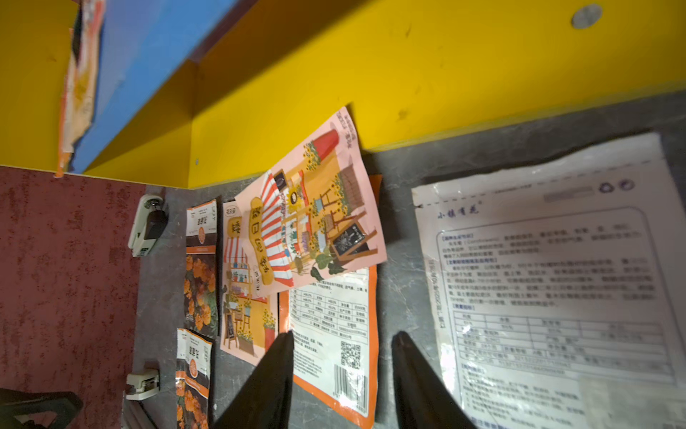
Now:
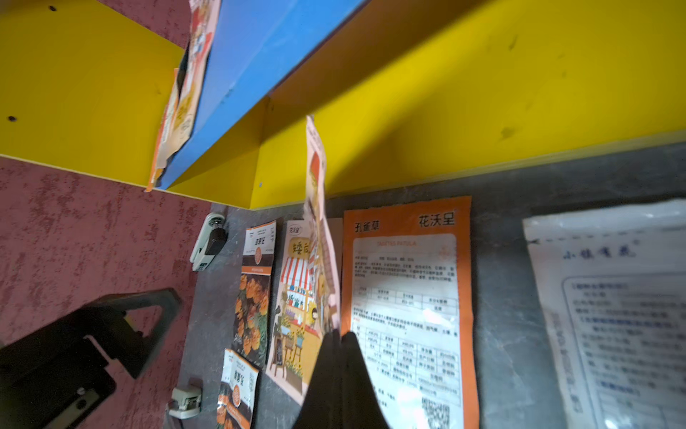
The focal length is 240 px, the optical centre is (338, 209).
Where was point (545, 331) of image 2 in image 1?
[425, 274]
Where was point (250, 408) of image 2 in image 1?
[207, 376]
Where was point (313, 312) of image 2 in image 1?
[257, 282]
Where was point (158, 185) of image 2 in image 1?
[69, 169]
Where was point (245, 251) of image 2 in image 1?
[188, 232]
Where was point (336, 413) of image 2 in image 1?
on the gripper
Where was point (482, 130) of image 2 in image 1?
[385, 111]
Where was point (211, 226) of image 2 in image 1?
[148, 209]
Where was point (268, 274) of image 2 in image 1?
[213, 252]
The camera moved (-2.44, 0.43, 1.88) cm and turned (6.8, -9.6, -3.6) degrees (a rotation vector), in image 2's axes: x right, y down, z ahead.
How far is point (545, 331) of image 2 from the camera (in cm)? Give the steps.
Same point in image 1: (425, 274)
Lens distortion: small, but non-square pixels can throw off triangulation
Depth by eye ≈ 11.8 cm
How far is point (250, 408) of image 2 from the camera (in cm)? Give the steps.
Same point in image 1: (207, 376)
Lens distortion: small, but non-square pixels can throw off triangulation
Depth by eye ≈ 29.7 cm
